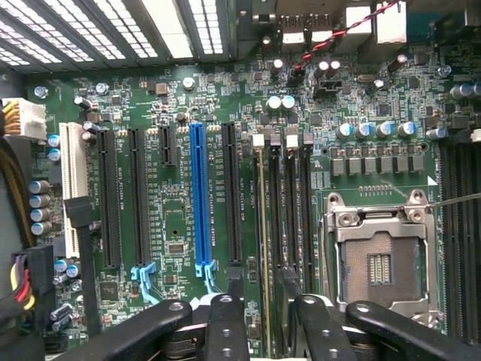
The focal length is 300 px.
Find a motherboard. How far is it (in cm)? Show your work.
Pixel: (173, 158)
Opposite edges: (39, 218), (440, 194)
Size in pixels = sqrt((440 - 39)^2 + (218 - 194)^2) = 402 px
Physical size: about 26.7 cm
Distance = focal length * physical size / size in pixels = 300 * 26.7 / 402 = 19.9 cm
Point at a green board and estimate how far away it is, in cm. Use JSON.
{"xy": [173, 113], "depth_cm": 19.8}
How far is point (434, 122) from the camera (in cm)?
19.4
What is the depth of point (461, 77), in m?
0.20
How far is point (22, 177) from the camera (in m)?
0.19
